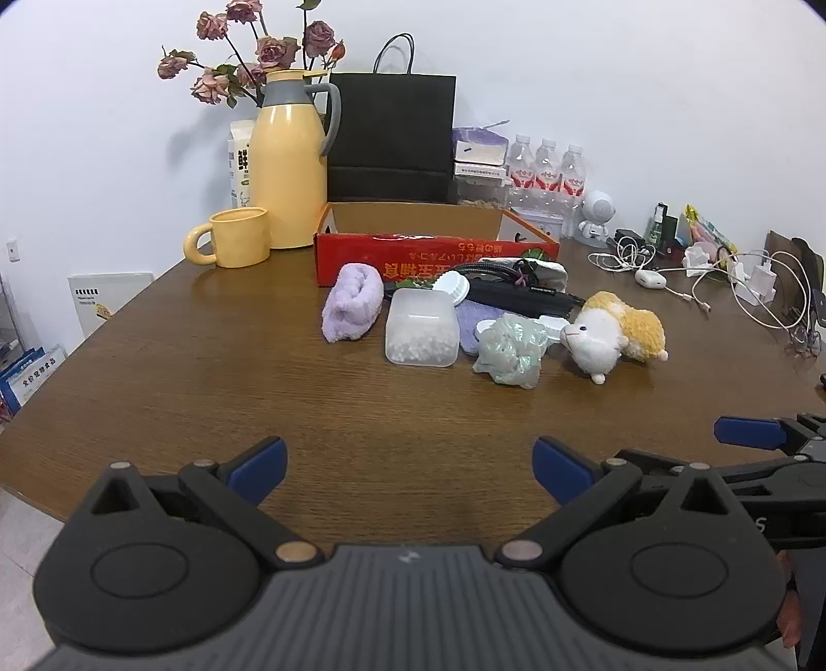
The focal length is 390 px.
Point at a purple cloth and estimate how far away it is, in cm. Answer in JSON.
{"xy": [351, 310], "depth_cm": 35.4}
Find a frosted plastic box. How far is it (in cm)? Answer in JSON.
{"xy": [423, 324], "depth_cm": 33.6}
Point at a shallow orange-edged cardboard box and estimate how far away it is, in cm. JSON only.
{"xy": [402, 238], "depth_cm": 46.9}
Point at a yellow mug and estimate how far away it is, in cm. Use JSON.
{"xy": [239, 232], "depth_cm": 51.7}
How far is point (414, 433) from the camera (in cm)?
27.7
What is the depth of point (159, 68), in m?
0.486
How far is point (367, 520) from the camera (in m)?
0.211
